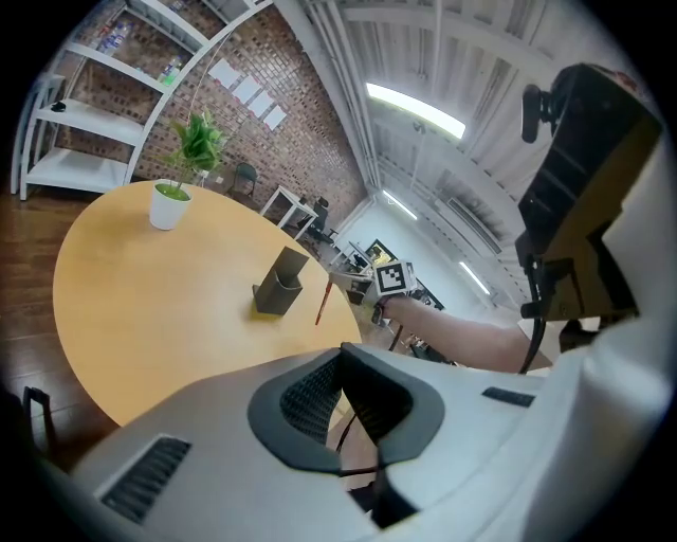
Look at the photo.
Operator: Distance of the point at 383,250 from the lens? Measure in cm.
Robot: 443.1 cm
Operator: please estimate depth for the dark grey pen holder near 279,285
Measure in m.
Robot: 0.347 m
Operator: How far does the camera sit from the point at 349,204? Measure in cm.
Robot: 465.8 cm
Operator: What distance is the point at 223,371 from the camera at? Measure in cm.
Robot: 19.4 cm
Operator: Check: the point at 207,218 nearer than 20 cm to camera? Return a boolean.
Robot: false
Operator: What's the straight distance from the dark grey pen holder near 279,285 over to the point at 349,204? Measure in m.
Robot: 4.792 m
